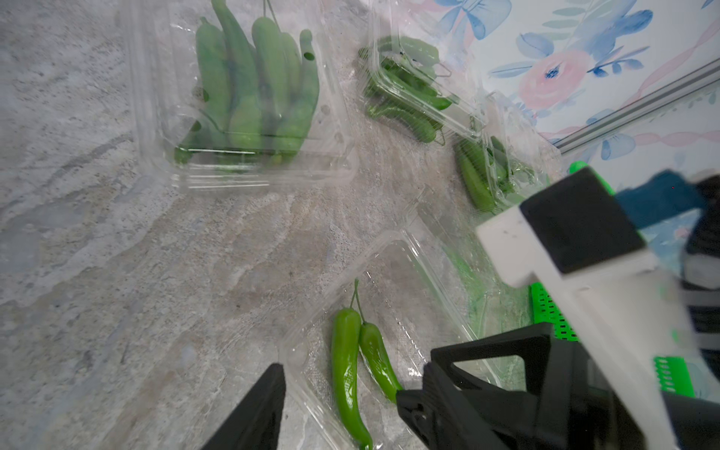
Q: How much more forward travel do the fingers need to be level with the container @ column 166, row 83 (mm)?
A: Approximately 158 millimetres
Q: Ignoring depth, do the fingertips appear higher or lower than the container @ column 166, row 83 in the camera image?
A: Lower
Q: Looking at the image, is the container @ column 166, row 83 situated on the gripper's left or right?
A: Left
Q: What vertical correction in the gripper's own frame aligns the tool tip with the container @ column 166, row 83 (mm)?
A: 95 millimetres up
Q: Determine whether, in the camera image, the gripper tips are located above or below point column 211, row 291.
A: Below
